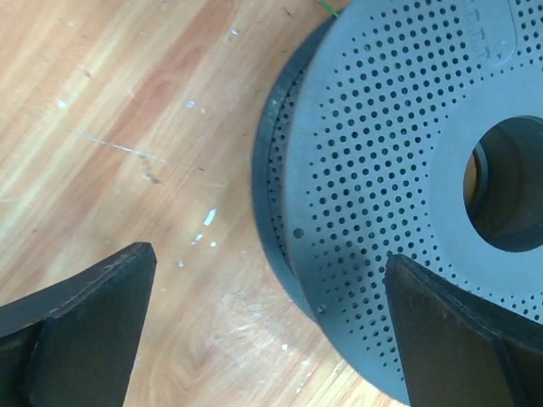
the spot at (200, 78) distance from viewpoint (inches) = 8.1
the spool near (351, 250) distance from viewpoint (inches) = 6.3
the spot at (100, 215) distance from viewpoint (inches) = 8.0
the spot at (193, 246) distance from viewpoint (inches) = 8.4
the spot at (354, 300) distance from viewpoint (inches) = 6.4
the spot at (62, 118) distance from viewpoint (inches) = 7.7
